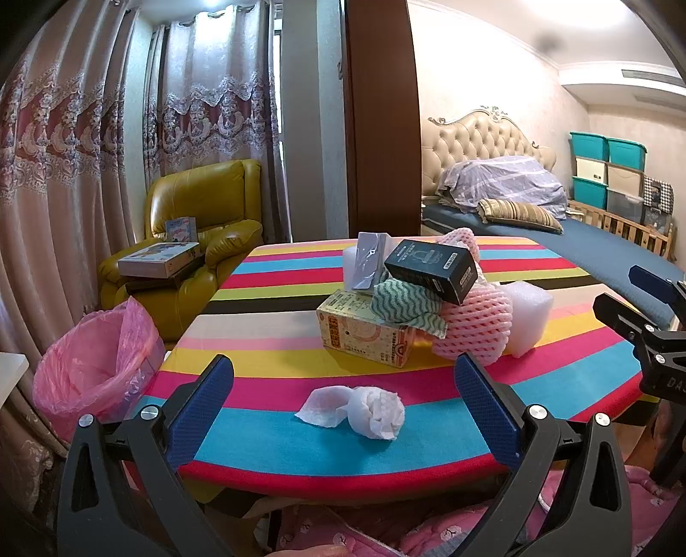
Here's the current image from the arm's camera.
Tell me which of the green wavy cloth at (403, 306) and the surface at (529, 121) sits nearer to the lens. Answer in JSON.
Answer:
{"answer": "green wavy cloth at (403, 306)"}
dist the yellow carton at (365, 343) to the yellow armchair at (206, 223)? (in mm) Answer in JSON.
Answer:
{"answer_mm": 1514}
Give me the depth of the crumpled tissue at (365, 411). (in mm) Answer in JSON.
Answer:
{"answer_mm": 183}
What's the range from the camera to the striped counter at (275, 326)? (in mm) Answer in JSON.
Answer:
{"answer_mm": 332}
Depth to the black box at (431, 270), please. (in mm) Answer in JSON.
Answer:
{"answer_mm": 233}
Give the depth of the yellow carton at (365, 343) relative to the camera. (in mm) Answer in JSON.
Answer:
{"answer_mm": 262}
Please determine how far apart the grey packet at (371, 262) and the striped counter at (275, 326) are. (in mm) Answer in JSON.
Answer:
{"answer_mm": 152}
